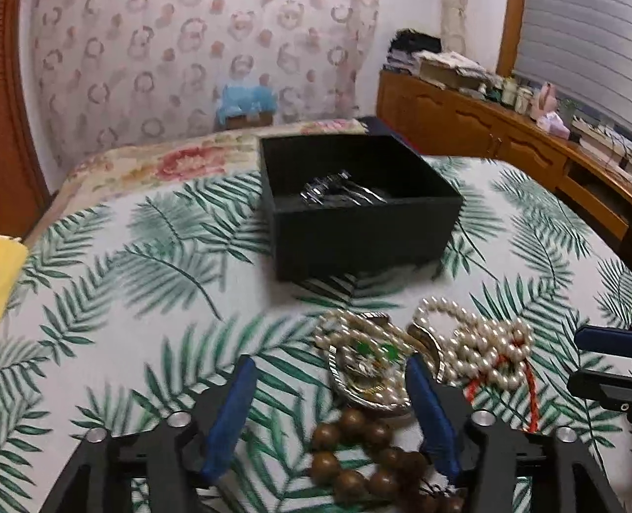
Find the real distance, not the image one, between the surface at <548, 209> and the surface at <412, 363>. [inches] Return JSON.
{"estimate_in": 14.2}
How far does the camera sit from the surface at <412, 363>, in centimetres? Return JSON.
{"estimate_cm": 10.4}
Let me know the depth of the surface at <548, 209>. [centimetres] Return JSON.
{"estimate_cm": 31.3}
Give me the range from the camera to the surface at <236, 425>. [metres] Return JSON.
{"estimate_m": 0.083}
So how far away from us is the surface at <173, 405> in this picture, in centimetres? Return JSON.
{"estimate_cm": 13.1}
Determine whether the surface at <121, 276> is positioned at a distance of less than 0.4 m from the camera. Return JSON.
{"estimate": true}
